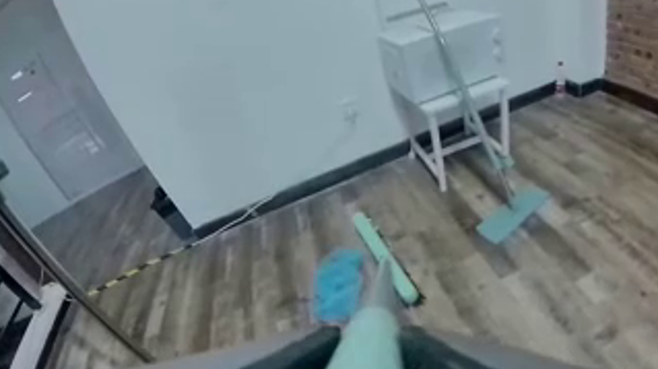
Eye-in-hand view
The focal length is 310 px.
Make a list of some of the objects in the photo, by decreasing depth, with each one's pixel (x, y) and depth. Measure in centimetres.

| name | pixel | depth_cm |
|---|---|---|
| white chair | [494, 89] | 121.1 |
| blue cloth | [337, 281] | 116.1 |
| white box | [413, 66] | 112.7 |

